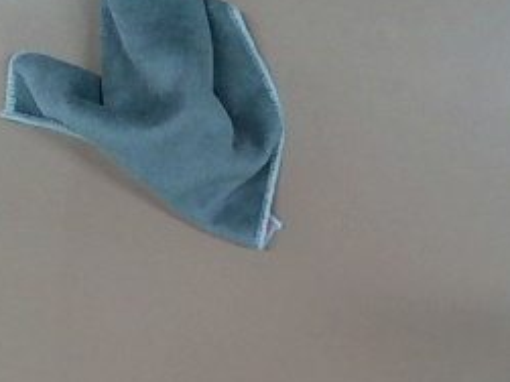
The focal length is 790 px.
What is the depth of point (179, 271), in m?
0.59
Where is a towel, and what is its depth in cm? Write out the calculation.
Position in the image: (183, 112)
Edge pixels: (128, 173), (223, 3)
Apparent size = √((223 − 128)² + (173 − 3)²) = 195 px
Real size ≈ 13.3 cm
Depth = focal length × real size ÷ apparent size = 790 × 13.3 ÷ 195 = 53.9 cm
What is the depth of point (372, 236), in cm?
58.5
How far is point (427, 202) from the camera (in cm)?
57.8
